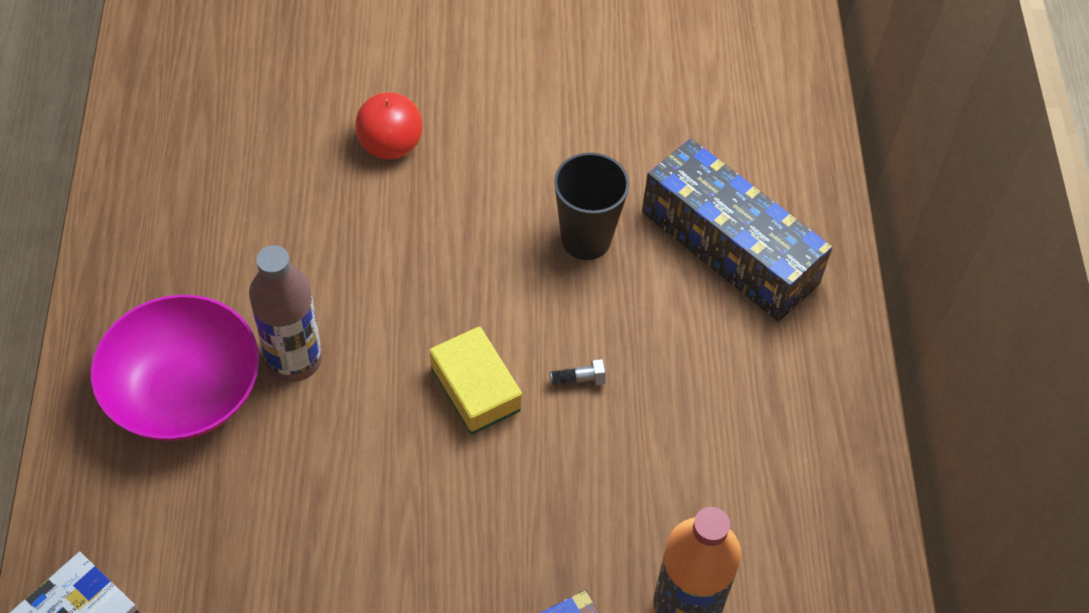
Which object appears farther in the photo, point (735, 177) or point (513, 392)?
point (735, 177)

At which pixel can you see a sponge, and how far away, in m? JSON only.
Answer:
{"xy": [475, 380], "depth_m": 1.530}

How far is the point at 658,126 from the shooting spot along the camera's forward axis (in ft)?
5.770

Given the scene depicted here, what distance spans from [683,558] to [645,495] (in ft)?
0.660

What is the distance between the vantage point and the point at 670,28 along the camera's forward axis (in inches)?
72.41

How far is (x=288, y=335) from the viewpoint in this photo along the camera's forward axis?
58.65 inches

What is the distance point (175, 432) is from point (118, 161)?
0.360 m

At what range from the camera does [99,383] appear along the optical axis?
1514mm

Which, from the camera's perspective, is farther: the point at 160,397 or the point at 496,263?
the point at 496,263

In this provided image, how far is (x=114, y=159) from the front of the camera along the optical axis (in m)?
1.708

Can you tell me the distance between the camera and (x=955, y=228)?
57.80 inches

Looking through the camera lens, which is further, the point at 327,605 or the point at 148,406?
the point at 148,406

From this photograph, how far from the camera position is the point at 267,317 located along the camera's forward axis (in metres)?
1.462

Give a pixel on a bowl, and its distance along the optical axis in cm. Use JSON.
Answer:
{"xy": [175, 367], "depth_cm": 156.6}

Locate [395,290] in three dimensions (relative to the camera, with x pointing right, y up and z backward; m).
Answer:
(-0.158, 0.017, -1.629)

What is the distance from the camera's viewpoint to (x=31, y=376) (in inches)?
89.74

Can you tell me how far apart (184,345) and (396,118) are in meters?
0.334

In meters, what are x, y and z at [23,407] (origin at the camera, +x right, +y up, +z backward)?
(-0.763, -0.148, -2.251)

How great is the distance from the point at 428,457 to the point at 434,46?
21.22 inches
